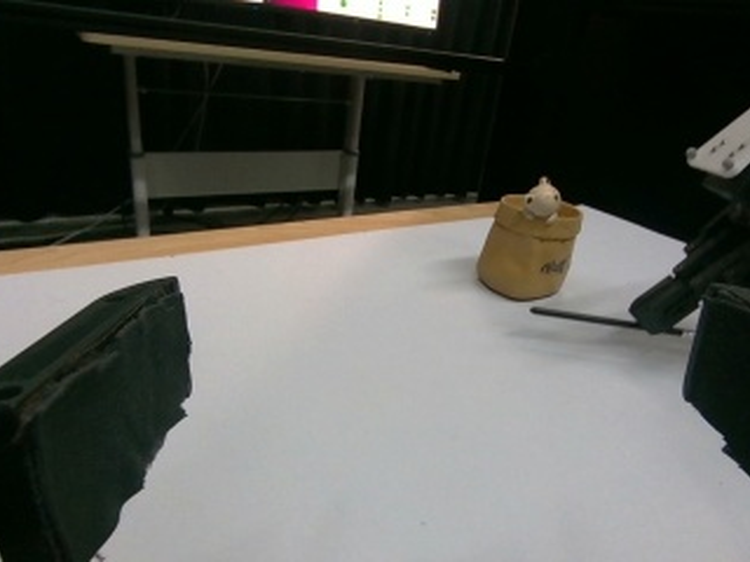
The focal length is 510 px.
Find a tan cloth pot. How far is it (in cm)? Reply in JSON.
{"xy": [526, 258], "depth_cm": 43.3}
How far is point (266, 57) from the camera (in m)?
1.249
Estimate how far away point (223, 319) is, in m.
0.359
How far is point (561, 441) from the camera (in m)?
0.291
